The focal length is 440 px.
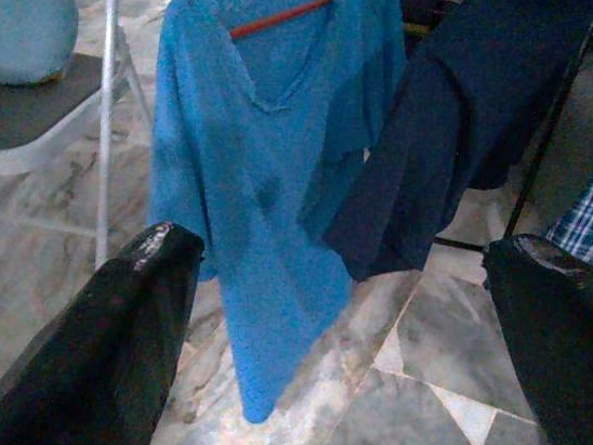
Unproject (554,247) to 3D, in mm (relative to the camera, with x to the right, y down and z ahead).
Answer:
(51, 5, 86)

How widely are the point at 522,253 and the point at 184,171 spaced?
298 mm

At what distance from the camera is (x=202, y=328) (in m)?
0.906

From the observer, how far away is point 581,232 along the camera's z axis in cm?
49.6

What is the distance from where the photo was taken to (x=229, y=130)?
0.369m

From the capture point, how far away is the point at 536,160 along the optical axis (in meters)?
0.986

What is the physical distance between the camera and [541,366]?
3.12 inches

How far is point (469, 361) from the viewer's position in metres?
0.896

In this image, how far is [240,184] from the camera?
402 mm

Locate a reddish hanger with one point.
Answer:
(279, 15)

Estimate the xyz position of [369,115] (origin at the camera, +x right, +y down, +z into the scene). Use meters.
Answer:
(0.104, -0.152, 0.624)

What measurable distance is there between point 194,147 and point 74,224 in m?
0.864

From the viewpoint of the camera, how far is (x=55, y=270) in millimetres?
980

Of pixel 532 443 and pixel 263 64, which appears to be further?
pixel 532 443

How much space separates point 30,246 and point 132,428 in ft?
3.656

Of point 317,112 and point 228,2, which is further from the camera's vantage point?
point 317,112

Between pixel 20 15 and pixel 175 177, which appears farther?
pixel 20 15

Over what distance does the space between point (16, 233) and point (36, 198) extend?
4.66 inches
